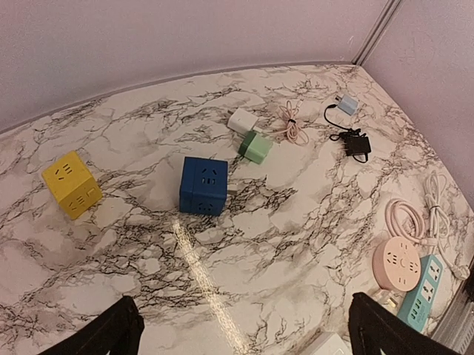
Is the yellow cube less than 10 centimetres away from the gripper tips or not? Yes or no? No.
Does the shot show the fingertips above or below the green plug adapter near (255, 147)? In the shot, the fingertips are below the green plug adapter near (255, 147).
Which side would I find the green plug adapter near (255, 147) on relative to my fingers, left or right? Looks like right.
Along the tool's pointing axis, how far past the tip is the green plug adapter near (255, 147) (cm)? 32.9 centimetres or so.
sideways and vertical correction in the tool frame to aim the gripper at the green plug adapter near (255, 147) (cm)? Aligning the claw with the green plug adapter near (255, 147) in gripper coordinates takes 2.1 centimetres to the right and 2.9 centimetres down.
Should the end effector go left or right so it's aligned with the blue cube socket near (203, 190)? My answer: left.
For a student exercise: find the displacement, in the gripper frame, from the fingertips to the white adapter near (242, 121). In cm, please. Move 0.1 centimetres to the left, 0.6 centimetres up and 37.0 centimetres forward.
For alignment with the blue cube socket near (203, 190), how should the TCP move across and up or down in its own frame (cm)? The in-plane displacement from the gripper axis to the blue cube socket near (203, 190) amounts to 4.9 centimetres to the left and 4.9 centimetres down.
